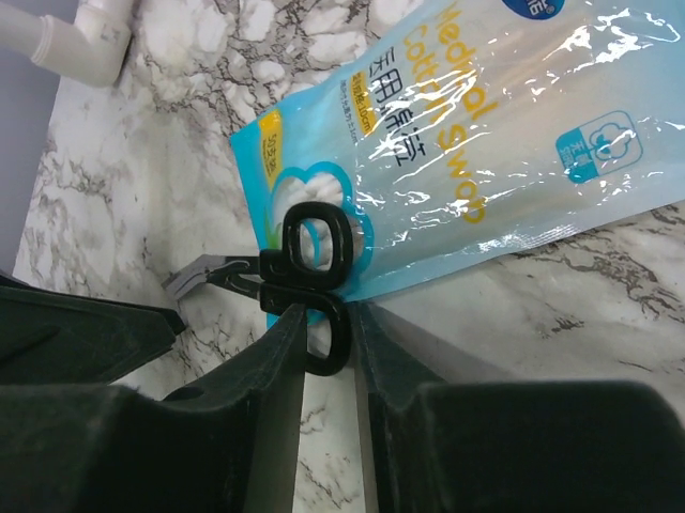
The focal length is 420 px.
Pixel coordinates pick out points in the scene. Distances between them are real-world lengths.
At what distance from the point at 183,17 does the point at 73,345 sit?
0.713 ft

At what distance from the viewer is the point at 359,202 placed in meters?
0.141

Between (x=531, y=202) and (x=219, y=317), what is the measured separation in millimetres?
152

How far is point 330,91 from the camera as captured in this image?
6.05 inches

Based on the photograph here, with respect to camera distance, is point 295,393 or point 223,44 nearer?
point 295,393

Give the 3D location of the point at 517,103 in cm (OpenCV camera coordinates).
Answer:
(4.8, -4.3, 11.6)

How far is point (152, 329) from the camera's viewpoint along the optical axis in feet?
0.489

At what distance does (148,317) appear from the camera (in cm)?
14.9

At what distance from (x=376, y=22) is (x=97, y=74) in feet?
0.763

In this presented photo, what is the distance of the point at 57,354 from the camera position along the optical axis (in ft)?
0.446

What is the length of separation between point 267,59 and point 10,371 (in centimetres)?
16.6

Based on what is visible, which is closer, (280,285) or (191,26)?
(280,285)

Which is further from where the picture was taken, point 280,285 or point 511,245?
point 280,285

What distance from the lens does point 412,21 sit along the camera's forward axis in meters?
0.136

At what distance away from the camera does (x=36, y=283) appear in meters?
0.384

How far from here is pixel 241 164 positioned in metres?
0.187

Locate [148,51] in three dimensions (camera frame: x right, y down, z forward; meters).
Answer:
(-0.135, -0.142, 0.285)
